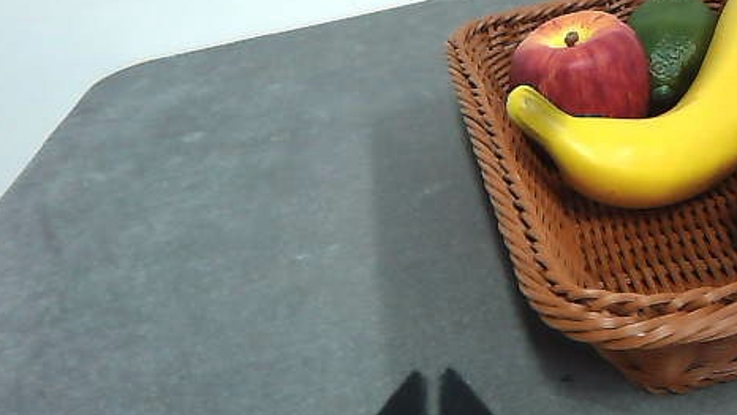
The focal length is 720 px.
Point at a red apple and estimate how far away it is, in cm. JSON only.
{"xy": [582, 59], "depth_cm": 33.5}
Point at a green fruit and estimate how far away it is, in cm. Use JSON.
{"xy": [672, 24], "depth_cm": 37.8}
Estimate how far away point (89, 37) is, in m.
0.680
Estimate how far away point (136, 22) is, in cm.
67.8
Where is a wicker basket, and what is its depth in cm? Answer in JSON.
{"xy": [715, 317], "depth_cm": 20.4}
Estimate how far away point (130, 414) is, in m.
0.302
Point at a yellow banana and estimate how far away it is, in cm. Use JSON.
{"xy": [655, 162], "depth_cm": 30.6}
